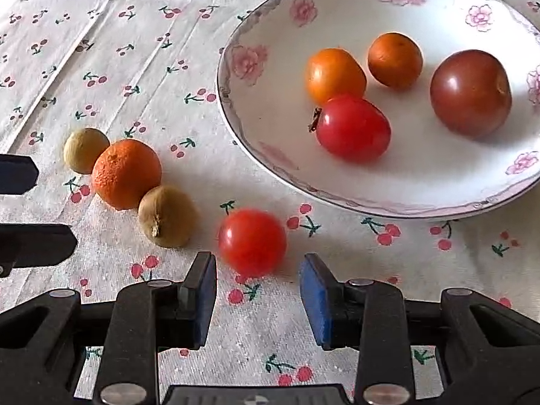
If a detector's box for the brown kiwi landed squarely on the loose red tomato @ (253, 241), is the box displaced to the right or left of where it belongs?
right
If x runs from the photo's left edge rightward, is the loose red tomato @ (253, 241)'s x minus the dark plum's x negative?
yes
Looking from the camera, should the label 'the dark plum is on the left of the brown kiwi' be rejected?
yes
